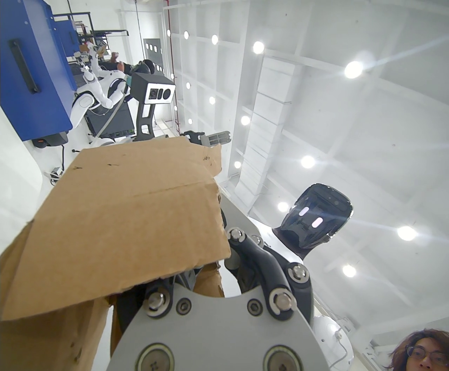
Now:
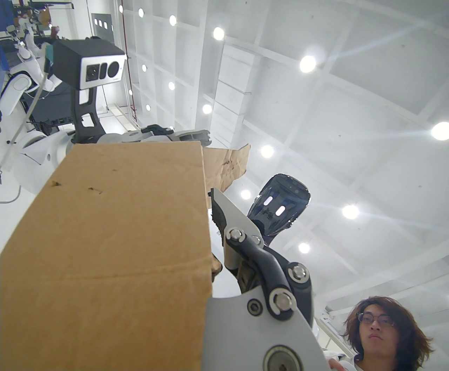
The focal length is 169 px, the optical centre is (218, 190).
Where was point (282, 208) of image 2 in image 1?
[320, 219]
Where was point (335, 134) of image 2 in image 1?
[389, 144]
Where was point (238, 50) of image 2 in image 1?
[278, 62]
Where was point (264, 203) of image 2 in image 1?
[299, 214]
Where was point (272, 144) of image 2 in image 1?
[313, 154]
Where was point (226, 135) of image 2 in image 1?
[263, 145]
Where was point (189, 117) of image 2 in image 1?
[228, 129]
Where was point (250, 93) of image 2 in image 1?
[290, 103]
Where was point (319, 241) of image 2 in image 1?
[367, 265]
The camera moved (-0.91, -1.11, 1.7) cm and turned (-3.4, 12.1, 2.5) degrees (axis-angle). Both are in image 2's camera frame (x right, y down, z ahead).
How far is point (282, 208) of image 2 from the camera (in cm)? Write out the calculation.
In image 1: (320, 219)
Lens distortion: small
Without the rotation = (320, 219) rotated by (3.4, -12.1, -2.5) degrees = (277, 203)
Shift in x = 277 − 282 = -5 px, too small to triangulate
Estimated depth ≈ 55.4 cm
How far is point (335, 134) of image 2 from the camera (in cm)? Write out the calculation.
In image 1: (389, 144)
Lens distortion: too large to triangulate
Estimated depth ≈ 427.5 cm
